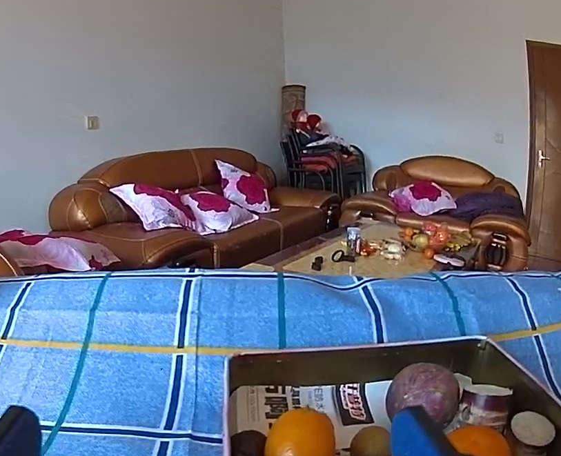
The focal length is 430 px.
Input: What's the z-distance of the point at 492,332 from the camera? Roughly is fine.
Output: 33 centimeters
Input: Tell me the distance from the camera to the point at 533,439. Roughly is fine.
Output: 20 centimeters
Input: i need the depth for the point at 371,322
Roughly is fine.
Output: 34 centimeters
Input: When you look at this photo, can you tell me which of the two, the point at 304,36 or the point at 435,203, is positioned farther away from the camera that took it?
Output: the point at 304,36
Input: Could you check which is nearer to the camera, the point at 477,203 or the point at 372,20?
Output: the point at 477,203
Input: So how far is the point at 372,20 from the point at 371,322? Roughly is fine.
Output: 456 centimeters
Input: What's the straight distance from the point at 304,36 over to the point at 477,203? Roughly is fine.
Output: 266 centimeters
